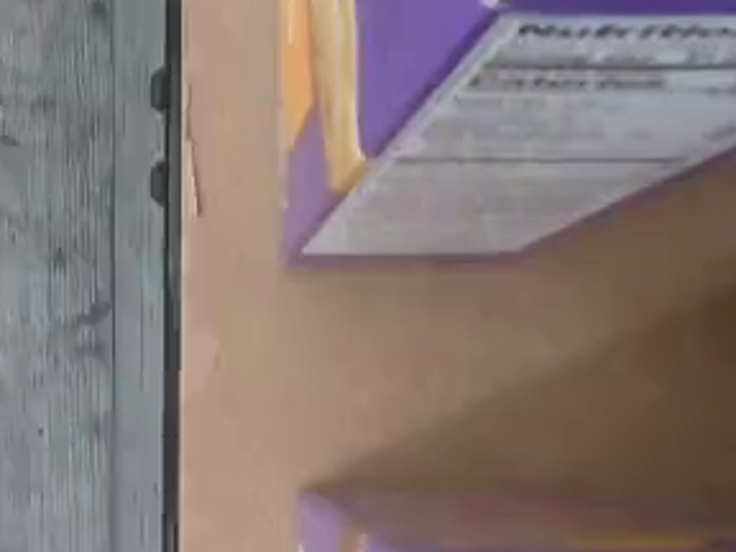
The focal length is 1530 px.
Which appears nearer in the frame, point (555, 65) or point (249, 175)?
point (555, 65)

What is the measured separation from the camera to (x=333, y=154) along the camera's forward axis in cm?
21.1

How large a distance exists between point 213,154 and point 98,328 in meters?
0.08

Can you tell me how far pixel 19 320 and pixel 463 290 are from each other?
118 millimetres

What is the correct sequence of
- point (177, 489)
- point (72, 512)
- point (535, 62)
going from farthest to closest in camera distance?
point (72, 512)
point (177, 489)
point (535, 62)

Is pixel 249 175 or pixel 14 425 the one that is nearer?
pixel 249 175

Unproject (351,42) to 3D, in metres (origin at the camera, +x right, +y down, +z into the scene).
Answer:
(-0.002, -0.029, 0.188)

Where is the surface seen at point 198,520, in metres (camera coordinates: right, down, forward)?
(-0.034, 0.049, 0.308)

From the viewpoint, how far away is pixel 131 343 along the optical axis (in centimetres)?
37.5

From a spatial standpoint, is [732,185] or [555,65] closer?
[555,65]

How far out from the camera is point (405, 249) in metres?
0.29

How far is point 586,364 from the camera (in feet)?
1.05

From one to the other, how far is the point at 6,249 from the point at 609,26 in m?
0.27

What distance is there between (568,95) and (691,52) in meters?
0.02

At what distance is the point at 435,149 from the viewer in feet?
0.59

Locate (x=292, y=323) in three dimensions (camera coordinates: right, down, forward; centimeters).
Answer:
(-1.5, 1.0, 31.3)

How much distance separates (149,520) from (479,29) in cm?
26.7

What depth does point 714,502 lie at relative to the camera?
319mm

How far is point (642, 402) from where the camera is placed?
320 millimetres

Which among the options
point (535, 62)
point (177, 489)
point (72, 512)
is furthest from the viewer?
point (72, 512)

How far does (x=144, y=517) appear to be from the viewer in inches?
14.63

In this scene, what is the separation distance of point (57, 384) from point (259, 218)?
8.7 cm

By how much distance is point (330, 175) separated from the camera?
21.6 centimetres
